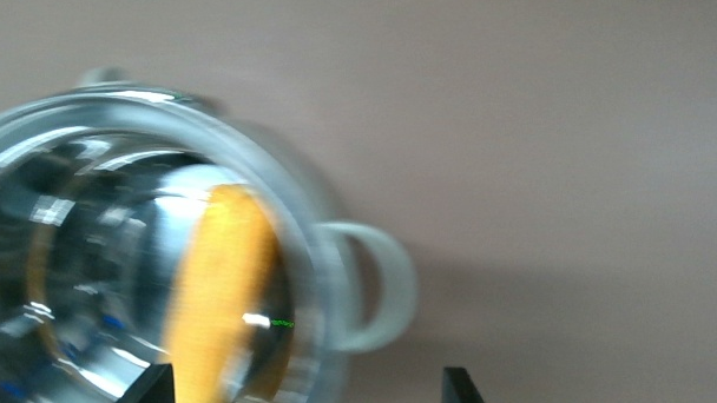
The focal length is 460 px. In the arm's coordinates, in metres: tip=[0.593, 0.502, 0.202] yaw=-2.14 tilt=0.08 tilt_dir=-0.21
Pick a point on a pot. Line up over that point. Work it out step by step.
Pot: at (315, 281)
Spot straight below the gripper: (324, 321)
Error right in the picture ≈ -0.005 m
Error up in the picture ≈ 0.021 m
Picture right, in the arm's axes = (cos(yaw), sin(yaw)) = (cos(-2.14), sin(-2.14)) = (-0.539, -0.842)
Picture up, in the arm's axes = (-sin(yaw), cos(yaw)) = (0.842, -0.539)
Move = error right × picture right + error up × picture up = -0.005 × (-0.539, -0.842) + 0.021 × (0.842, -0.539) = (0.020, -0.007) m
Goal = tip + move = (0.593, 0.502) + (0.020, -0.007) = (0.613, 0.495) m
Length of the move = √(0.020² + (-0.007)²) = 0.021 m
Already lined up (within 0.02 m)? 0.021 ≥ 0.02, so no
